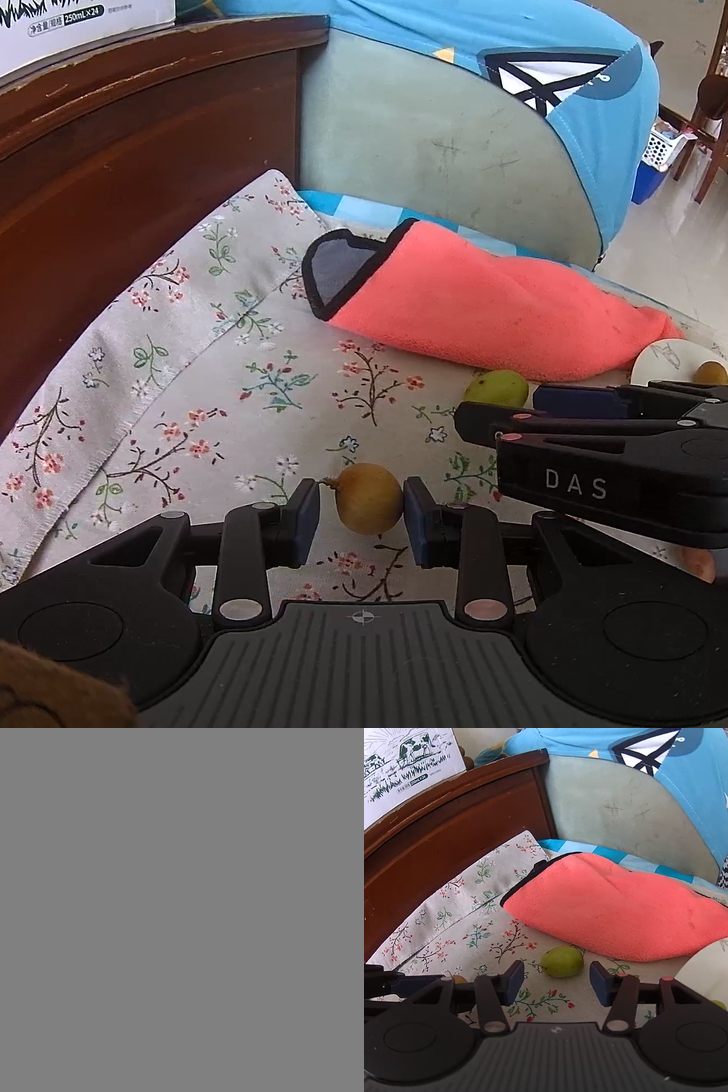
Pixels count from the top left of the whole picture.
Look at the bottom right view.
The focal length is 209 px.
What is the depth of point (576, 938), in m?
0.191
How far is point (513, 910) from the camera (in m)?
0.223
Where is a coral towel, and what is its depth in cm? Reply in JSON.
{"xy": [628, 918], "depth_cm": 17.8}
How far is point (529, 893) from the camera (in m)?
0.224
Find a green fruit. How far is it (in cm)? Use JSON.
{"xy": [562, 962], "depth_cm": 16.7}
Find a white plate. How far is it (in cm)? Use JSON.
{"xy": [727, 969], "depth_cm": 12.7}
